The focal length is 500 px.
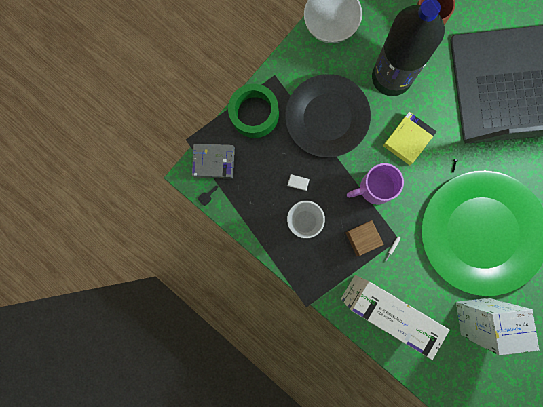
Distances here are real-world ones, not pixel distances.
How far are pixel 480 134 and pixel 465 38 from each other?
0.690ft

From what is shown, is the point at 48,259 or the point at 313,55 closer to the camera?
the point at 313,55

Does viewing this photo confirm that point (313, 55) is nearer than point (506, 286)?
No

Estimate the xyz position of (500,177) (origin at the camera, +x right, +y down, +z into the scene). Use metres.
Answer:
(0.473, -0.054, 1.038)

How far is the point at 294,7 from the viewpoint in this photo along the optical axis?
191.7cm

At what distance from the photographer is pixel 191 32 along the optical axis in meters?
1.93

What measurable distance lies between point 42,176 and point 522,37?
1655 mm

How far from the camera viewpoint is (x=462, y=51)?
106.9cm

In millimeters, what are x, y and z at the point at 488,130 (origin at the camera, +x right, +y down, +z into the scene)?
(454, -153, 1051)

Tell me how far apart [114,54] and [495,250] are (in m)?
1.55

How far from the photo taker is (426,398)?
3.350 ft

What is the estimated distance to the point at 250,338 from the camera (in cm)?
181.5

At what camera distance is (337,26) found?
1.10 meters

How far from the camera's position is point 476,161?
3.473ft

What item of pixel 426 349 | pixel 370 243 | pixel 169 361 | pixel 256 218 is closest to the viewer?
pixel 426 349

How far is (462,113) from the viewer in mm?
1057

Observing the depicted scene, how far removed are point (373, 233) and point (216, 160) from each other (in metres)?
0.36
